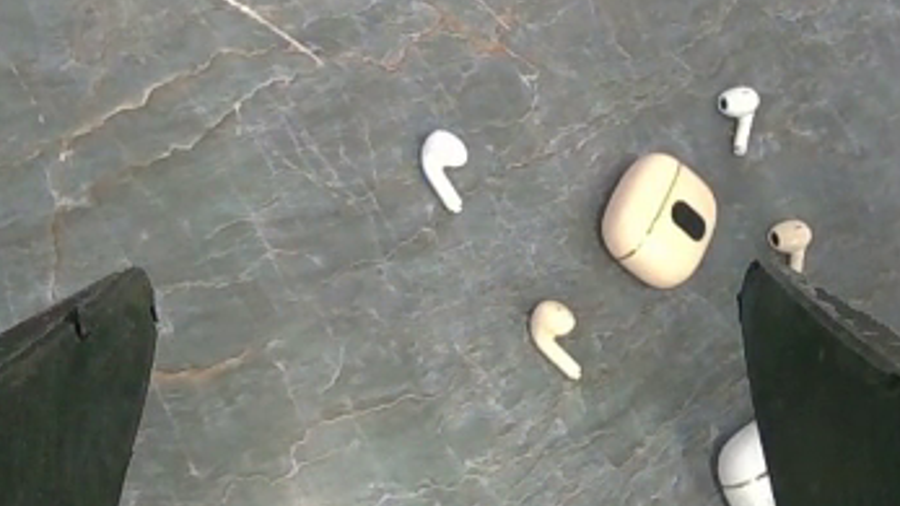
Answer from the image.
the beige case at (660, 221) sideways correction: right: 0.083m
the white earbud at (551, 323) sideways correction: right: 0.037m
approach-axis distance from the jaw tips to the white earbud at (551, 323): 0.118m
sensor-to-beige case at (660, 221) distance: 0.409m
